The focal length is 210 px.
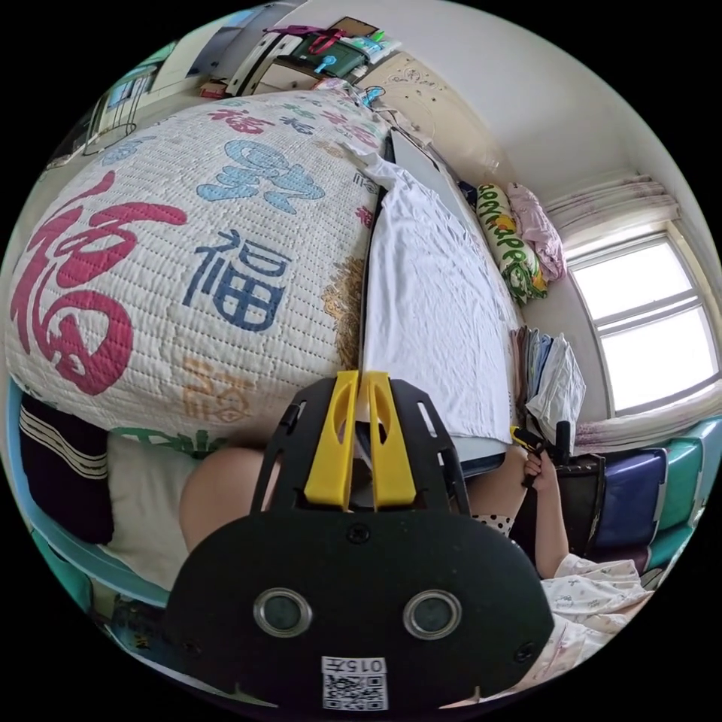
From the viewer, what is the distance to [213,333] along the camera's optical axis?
12.4 cm

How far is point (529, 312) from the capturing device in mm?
1366

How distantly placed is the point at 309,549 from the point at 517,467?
673 mm

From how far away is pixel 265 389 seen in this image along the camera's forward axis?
0.15 metres

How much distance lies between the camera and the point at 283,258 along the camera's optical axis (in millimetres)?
169

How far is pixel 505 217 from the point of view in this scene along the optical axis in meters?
1.09

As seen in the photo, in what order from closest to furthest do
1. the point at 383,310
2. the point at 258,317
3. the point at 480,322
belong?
the point at 258,317
the point at 383,310
the point at 480,322

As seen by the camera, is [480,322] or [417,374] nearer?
[417,374]

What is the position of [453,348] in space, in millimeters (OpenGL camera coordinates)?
(146, 32, -318)

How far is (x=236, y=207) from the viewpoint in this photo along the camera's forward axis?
0.15m

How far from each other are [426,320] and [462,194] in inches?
71.84

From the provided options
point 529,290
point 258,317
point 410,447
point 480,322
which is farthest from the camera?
point 529,290

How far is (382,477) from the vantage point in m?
0.07

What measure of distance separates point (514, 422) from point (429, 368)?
1.756ft

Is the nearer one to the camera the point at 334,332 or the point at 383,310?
the point at 334,332

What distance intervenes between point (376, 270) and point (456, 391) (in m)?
0.20

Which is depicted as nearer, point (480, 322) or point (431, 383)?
point (431, 383)

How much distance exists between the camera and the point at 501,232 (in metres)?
1.09

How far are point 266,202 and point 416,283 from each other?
0.729 feet

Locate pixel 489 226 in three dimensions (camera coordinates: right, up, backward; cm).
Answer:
(93.2, 103.6, -116.7)

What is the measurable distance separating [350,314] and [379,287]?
2.21 inches

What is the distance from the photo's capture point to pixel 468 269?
19.20 inches

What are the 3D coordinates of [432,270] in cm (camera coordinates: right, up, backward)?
(12.2, 17.1, -33.4)
